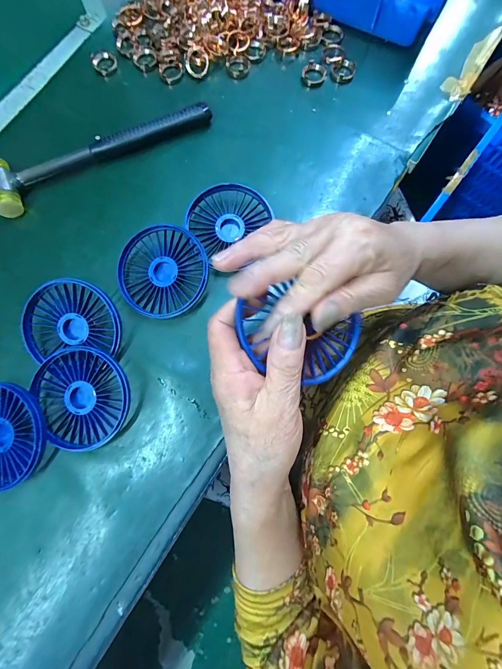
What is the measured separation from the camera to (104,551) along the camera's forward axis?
26.6 centimetres

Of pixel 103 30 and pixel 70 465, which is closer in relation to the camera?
pixel 70 465

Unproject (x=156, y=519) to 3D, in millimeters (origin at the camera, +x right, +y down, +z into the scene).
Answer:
(-81, 158, 272)

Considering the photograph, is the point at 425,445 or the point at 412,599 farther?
the point at 425,445

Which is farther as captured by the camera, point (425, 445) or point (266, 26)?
point (266, 26)

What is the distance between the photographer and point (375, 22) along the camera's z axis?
363 millimetres

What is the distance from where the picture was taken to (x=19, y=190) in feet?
1.070

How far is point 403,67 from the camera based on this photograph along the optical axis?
15.03 inches

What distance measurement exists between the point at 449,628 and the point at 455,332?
0.170m

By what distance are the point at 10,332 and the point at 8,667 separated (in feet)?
0.901

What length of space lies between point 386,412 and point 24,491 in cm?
30.9

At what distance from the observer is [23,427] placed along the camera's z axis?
0.273 metres

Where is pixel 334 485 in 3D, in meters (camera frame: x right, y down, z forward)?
(0.055, 0.101, 0.212)

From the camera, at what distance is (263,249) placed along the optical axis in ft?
0.671

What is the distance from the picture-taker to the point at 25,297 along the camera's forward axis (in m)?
0.318

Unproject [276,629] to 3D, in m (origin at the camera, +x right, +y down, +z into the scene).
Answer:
(0.018, 0.214, 0.231)

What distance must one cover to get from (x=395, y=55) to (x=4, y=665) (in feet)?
2.336

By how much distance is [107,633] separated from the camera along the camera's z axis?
0.259 metres

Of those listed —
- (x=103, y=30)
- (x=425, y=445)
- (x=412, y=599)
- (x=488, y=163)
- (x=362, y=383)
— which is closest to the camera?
(x=412, y=599)

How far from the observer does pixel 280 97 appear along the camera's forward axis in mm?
360

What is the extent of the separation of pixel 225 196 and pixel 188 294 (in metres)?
0.107

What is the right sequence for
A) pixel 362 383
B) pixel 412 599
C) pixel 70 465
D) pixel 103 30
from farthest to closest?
pixel 103 30 > pixel 70 465 > pixel 362 383 > pixel 412 599

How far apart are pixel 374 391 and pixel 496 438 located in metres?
0.088
